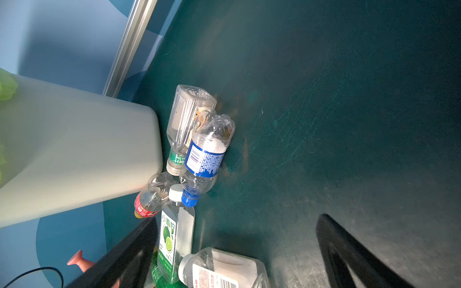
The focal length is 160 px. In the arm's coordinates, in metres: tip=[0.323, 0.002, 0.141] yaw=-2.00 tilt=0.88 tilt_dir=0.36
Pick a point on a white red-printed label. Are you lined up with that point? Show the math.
White red-printed label: pixel (143, 212)
Spot straight below the gripper: (301, 186)
Offset right in the picture ≈ -0.311 m
Offset up in the picture ≈ -0.082 m
Picture right, in the arm's axes = (cos(yaw), sin(yaw)) = (cos(-2.00), sin(-2.00)) = (-0.416, -0.909)
Picture up, in the arm's axes = (-sin(yaw), cos(yaw)) = (0.909, -0.416)
Move = offset right × picture right + offset up × picture up = -0.311 × (-0.416, -0.909) + (-0.082) × (0.909, -0.416) = (0.055, 0.317) m
New position = tip + move = (0.323, 0.002) + (0.055, 0.317) = (0.378, 0.319) m
Length of the move = √(0.055² + 0.317²) = 0.322 m
Lined up (within 0.02 m)? 0.322 ≥ 0.02, so no
